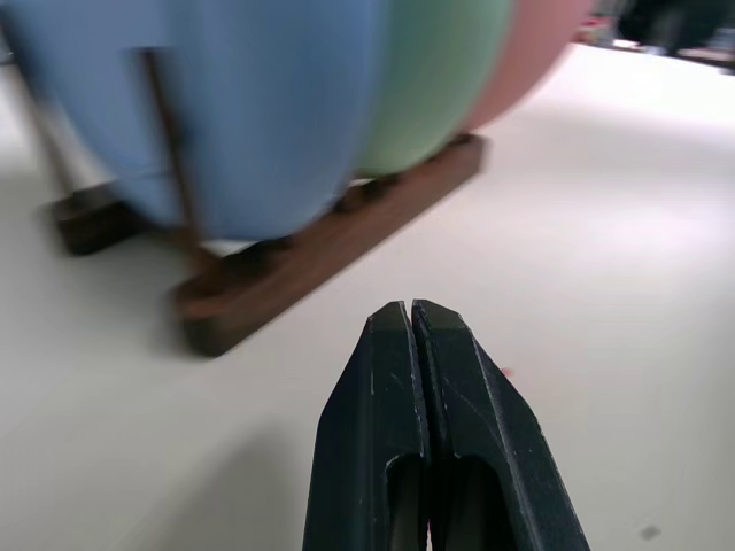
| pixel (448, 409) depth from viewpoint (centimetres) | 6 |
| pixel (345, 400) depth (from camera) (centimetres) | 7 |
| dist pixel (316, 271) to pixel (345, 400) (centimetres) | 14 |
